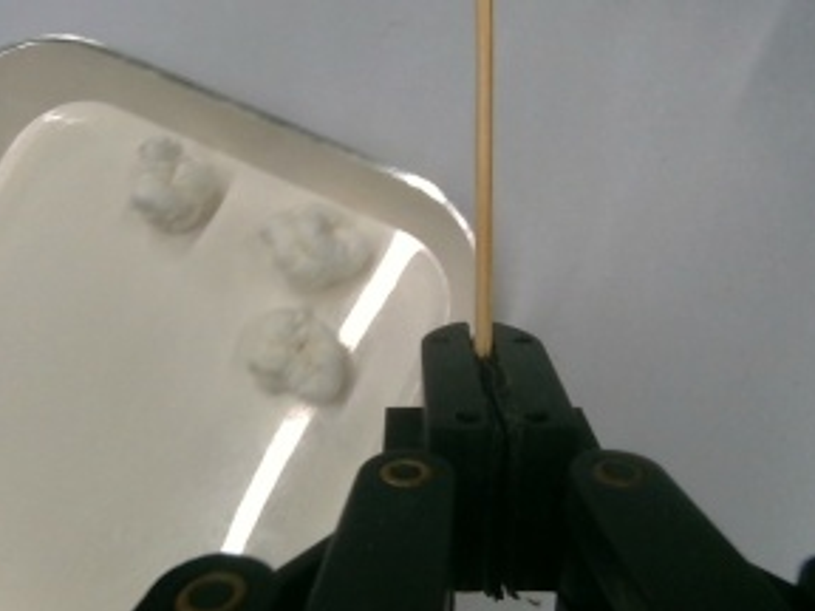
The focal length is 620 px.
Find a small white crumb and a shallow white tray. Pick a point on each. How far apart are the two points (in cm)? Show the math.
Small white crumb: pixel (315, 241), depth ≈ 14.5 cm
Shallow white tray: pixel (60, 448), depth ≈ 15.6 cm
Difference across the image ≈ 8.4 cm
Depth difference = 15.6 - 14.5 = 1.1 cm
Distance = √(difference across the image² + depth difference²) = √(8.4² + 1.1²) = 8.5 cm
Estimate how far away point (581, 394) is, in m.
0.15
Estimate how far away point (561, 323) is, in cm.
15.8
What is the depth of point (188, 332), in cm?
16.0
